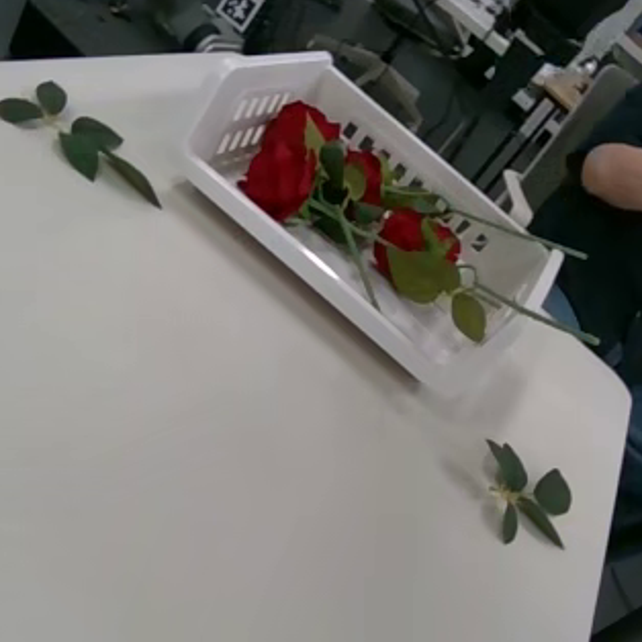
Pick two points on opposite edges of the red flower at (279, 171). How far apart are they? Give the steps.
Actual size ≈ 6.3 cm
Edges: (253, 157), (310, 189)
Size in pixels = √((310 - 253)² + (189 - 157)²) = 65 px
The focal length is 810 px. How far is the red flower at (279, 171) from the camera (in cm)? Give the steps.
Depth = focal length × actual size / size in pixels = 810 × 6.3 / 65 = 78.5 cm
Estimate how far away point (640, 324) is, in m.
1.389
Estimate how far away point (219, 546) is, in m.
0.495
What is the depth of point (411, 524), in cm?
61.9
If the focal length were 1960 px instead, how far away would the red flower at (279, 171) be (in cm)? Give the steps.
Depth = focal length × actual size / size in pixels = 1960 × 6.3 / 65 = 190.0 cm
